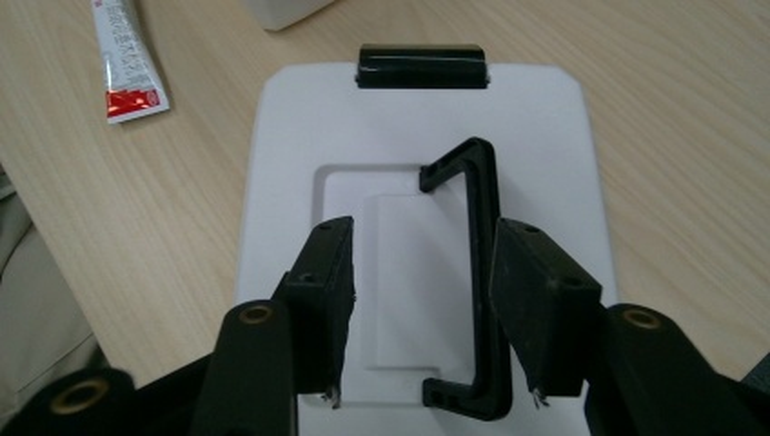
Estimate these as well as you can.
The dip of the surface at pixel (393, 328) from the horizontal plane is 2 degrees.
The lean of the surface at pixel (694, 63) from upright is 90 degrees.
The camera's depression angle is 73 degrees.
